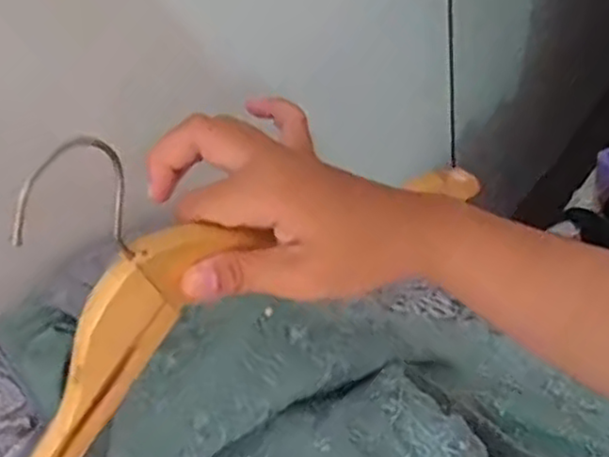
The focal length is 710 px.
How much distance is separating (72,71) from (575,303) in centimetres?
38.9

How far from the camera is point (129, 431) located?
17.14 inches

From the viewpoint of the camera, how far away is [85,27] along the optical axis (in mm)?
532

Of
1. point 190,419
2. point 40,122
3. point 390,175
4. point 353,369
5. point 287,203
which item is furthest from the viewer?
point 390,175

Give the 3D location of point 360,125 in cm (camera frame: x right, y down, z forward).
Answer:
(7.7, -13.7, 97.1)

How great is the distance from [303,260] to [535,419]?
0.33m

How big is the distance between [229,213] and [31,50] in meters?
0.30

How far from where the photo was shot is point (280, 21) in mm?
892

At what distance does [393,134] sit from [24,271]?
1.838 ft

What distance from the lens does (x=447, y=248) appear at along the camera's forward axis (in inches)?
12.70

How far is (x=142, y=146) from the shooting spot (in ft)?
1.81

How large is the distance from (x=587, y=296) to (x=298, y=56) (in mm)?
653

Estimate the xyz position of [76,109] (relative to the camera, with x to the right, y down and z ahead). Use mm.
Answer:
(-163, -85, 545)

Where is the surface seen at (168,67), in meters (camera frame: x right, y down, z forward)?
(-0.096, -0.114, 0.536)

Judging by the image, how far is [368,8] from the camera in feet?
2.85

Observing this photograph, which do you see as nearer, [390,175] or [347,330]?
[347,330]

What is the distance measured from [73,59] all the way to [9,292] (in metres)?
0.17

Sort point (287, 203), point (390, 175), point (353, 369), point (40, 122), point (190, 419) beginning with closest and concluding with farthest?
point (287, 203) → point (190, 419) → point (353, 369) → point (40, 122) → point (390, 175)

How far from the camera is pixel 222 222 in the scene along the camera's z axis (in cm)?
31.2

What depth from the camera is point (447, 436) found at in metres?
0.45

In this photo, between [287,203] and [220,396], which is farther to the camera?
[220,396]

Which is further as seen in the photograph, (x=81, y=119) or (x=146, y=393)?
(x=81, y=119)

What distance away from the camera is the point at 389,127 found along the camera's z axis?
38.10 inches
